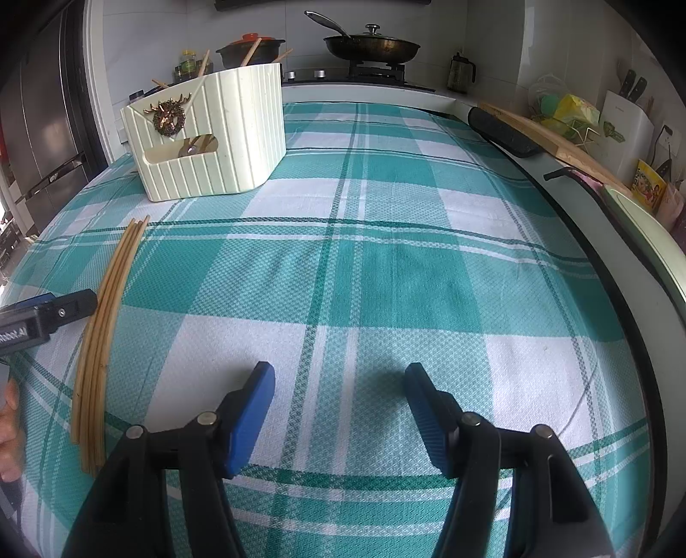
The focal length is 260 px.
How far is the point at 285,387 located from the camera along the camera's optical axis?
119 mm

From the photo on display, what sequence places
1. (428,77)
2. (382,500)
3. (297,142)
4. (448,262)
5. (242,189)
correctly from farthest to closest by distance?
(428,77) → (297,142) → (242,189) → (448,262) → (382,500)

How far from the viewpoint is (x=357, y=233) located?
7.49 inches

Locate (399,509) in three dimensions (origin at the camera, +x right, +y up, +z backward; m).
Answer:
(0.026, -0.089, -0.081)

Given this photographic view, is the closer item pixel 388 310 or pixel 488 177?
pixel 388 310

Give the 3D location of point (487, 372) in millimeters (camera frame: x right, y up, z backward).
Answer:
(79, -40, -120)

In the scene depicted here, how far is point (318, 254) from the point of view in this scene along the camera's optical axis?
175 millimetres

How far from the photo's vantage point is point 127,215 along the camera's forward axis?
0.228 m

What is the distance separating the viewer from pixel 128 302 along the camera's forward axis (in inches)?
5.85

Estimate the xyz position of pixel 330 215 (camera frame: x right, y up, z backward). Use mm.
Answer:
(-6, 66, -206)

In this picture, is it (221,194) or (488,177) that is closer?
(221,194)

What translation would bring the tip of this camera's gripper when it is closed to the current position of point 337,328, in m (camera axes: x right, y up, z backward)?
(-0.001, 0.020, -0.010)

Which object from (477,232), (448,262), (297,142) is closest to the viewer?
(448,262)

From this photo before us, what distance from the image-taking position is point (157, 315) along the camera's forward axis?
142 mm

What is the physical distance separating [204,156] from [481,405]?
286 millimetres

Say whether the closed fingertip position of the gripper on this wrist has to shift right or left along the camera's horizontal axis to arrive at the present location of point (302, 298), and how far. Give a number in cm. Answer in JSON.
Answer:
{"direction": "left", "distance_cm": 2.2}

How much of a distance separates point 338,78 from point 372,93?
0.611ft

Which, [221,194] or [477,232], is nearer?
[477,232]

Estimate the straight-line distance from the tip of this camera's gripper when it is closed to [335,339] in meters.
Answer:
0.016

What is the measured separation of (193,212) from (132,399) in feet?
0.590

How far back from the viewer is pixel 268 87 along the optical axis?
196 millimetres

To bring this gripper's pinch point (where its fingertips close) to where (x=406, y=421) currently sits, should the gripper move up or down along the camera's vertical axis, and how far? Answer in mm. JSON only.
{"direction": "down", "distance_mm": 20}

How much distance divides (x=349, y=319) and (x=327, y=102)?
63.3 cm

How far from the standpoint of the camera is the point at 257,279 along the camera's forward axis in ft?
0.532

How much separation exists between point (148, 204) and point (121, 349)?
8.09 inches

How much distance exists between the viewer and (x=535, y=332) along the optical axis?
0.441 ft

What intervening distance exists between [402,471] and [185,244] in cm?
21.5
